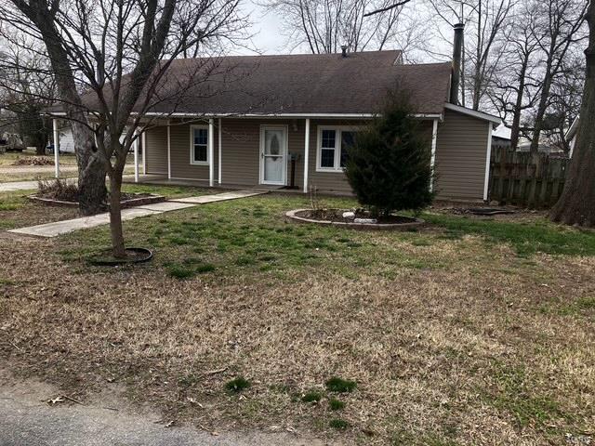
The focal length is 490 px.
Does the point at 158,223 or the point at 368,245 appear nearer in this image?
the point at 368,245

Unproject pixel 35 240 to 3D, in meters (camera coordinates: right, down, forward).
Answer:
(-3.95, 0.26, 7.40)

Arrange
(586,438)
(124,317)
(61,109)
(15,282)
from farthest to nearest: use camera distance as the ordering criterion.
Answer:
(61,109), (15,282), (124,317), (586,438)

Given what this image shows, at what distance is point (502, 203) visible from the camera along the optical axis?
45.5 feet

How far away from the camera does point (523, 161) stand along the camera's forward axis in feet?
44.6

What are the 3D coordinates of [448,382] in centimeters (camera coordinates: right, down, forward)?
(101, 107, 329)

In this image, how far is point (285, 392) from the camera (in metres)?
3.15

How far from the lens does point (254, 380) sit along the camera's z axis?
328 centimetres

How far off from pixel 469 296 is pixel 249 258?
284cm

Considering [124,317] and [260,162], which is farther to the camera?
[260,162]

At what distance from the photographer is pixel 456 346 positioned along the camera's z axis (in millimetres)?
3867

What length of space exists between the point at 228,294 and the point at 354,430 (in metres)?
2.58

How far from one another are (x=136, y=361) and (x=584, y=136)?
10.2m

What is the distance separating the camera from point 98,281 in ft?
17.7

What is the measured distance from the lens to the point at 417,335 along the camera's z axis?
4.05 m

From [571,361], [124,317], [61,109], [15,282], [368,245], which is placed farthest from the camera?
[61,109]

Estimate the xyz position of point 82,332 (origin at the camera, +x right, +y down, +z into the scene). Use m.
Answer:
(-1.77, 0.90, 4.02)

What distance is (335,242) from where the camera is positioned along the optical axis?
781cm

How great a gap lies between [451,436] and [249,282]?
314cm

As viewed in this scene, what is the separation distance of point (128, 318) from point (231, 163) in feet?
44.3

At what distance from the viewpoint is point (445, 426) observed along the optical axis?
9.14ft

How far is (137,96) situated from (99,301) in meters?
3.02
